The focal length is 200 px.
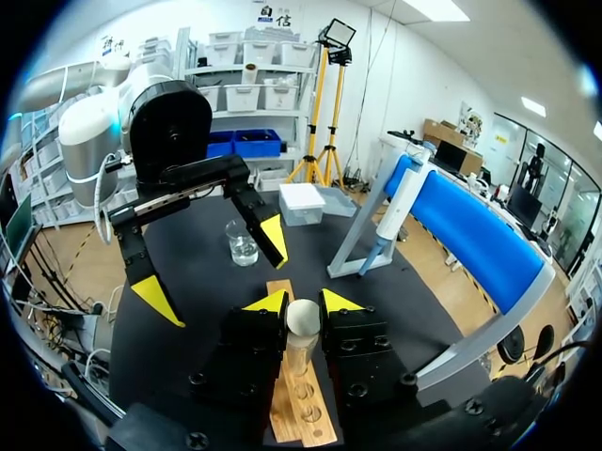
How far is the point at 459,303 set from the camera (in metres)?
1.16

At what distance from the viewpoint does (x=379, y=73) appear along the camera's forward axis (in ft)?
6.42

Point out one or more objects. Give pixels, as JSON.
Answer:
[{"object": "beaker", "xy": [242, 242]}]

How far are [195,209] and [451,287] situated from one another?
1.89 meters

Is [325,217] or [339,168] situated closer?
[325,217]

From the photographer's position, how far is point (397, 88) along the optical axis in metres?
2.13

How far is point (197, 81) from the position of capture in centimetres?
141.5

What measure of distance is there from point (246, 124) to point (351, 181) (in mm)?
1561

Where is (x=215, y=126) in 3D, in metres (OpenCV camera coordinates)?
(-0.993, -1.044, 1.878)

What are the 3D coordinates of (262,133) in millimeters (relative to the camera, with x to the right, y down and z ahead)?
(-456, -932, 1974)

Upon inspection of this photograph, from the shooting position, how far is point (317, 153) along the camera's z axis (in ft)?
7.80

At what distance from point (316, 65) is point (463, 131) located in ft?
11.60

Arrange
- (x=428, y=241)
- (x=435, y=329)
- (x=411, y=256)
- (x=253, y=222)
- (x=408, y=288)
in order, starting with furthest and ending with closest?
(x=428, y=241) > (x=411, y=256) > (x=408, y=288) > (x=435, y=329) > (x=253, y=222)

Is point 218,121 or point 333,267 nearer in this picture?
point 333,267

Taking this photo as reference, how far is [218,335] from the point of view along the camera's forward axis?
0.27 m

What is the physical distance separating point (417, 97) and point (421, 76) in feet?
1.27

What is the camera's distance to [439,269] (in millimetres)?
1489

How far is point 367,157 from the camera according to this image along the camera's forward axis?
267.4cm
